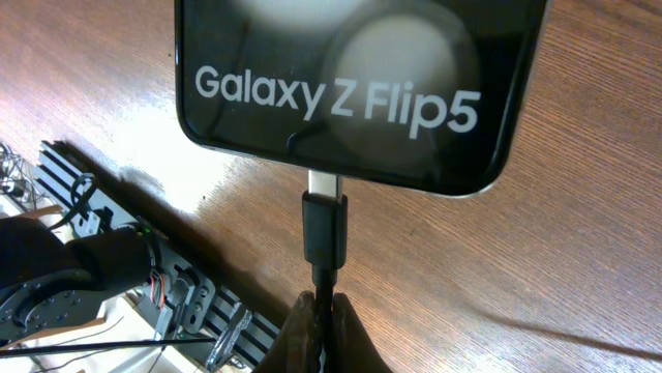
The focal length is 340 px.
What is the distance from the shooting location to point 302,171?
0.990ft

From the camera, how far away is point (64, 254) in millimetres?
260

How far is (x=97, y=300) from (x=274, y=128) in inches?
11.81

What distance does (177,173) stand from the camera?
35.7 centimetres

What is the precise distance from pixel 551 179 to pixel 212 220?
30.0cm

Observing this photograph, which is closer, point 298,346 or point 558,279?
point 298,346

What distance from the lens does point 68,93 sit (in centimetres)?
40.8

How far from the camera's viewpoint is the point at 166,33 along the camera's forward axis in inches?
13.46

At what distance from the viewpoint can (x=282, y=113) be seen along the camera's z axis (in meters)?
0.068

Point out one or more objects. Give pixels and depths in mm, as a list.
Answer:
- charger [325,233]: 83 mm

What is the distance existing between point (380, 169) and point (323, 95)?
0.059 ft

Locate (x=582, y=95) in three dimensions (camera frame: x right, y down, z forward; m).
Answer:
(0.167, -0.059, 0.219)

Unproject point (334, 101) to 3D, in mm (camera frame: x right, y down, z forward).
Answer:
(1, -16, 64)

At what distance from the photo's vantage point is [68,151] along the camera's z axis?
1.377ft

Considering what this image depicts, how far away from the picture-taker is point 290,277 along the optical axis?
1.045ft

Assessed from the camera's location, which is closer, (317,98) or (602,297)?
(317,98)

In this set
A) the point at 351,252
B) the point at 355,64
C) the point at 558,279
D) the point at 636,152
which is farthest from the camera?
the point at 351,252

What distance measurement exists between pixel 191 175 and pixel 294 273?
14.8 cm
